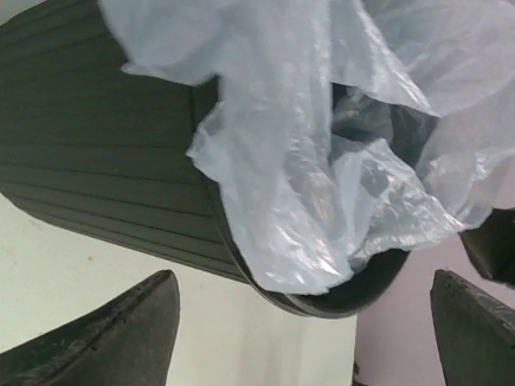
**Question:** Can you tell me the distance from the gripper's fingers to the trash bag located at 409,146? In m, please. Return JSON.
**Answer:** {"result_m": 0.206}

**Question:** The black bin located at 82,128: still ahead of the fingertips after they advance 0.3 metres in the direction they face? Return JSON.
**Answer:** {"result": false}

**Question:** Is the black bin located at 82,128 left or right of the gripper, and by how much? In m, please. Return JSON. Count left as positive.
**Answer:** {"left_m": 0.117}

